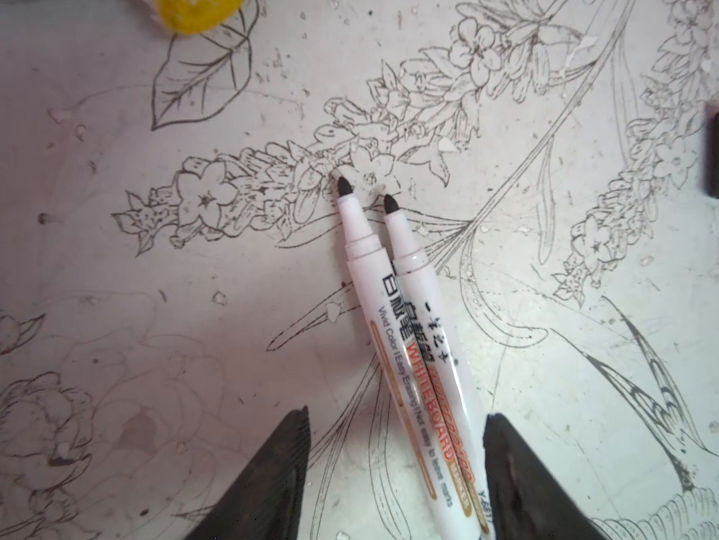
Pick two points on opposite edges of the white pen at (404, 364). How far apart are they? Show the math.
Real size ≈ 1.3 cm
Opposite edges: (383, 372), (422, 359)
Size in the image = √((422 − 383)² + (372 − 359)²) = 41 px
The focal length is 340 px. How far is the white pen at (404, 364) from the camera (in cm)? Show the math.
Depth = focal length × real size ÷ size in the image = 340 × 1.3 ÷ 41 = 10.8 cm
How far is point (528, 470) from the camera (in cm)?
7.2
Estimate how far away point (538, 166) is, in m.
0.132
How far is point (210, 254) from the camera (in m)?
0.111
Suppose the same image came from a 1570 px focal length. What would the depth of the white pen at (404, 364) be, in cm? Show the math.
Depth = focal length × real size ÷ size in the image = 1570 × 1.3 ÷ 41 = 49.8 cm
